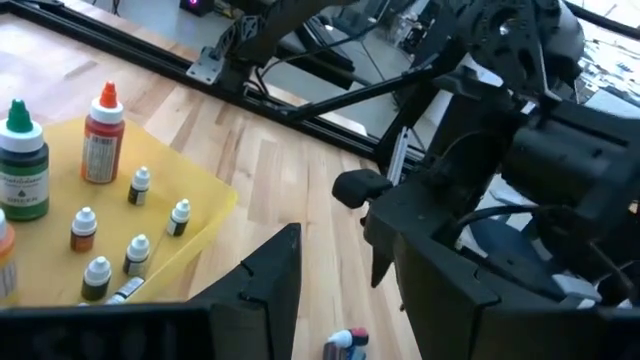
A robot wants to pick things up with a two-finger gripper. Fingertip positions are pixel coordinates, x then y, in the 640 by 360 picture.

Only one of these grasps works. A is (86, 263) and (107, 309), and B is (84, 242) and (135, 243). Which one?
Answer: A

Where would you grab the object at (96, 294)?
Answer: [[65, 287], [123, 284]]

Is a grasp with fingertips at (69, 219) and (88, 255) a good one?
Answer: Yes

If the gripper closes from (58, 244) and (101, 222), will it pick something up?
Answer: Yes

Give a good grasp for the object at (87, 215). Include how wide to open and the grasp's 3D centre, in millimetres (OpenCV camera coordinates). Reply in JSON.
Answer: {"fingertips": [[52, 252], [111, 220]], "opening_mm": 55, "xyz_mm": [-220, 48, 296]}

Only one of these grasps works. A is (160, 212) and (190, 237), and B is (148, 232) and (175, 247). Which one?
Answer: A

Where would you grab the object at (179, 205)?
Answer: [[158, 218], [196, 227]]

